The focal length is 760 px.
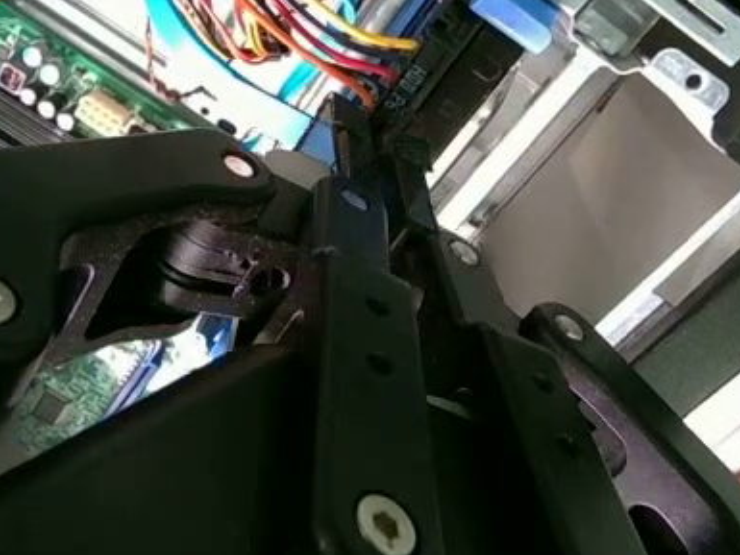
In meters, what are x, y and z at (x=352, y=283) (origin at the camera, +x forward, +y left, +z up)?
(0.095, 0.002, -0.001)

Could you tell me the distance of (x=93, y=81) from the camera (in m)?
0.303

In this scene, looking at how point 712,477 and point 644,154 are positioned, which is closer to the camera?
point 712,477

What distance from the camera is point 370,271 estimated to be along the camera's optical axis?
0.327ft

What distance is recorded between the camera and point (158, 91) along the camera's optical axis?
0.310 metres

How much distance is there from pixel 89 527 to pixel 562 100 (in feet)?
0.424

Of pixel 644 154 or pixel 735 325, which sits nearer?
pixel 735 325

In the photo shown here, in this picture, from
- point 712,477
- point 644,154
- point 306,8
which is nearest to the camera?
point 712,477

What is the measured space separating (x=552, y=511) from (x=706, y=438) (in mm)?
354

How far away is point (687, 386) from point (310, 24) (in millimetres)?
110

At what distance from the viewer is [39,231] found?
0.254 ft

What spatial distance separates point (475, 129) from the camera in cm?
16.7

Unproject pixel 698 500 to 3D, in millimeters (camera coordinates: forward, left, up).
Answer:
(101, -41, -28)

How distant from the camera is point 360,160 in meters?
0.142

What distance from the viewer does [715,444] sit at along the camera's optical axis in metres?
0.397

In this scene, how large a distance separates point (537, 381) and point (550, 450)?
1.4 cm

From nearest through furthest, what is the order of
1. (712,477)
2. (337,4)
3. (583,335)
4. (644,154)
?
(712,477) < (583,335) < (337,4) < (644,154)

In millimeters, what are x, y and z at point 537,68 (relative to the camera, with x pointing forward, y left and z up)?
(159, -35, 44)

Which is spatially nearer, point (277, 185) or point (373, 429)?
point (373, 429)

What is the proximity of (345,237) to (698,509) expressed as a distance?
5.7 cm

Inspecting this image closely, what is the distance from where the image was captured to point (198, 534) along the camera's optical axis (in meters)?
0.065

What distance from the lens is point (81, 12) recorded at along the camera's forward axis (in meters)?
0.298

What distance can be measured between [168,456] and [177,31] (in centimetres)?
10.4
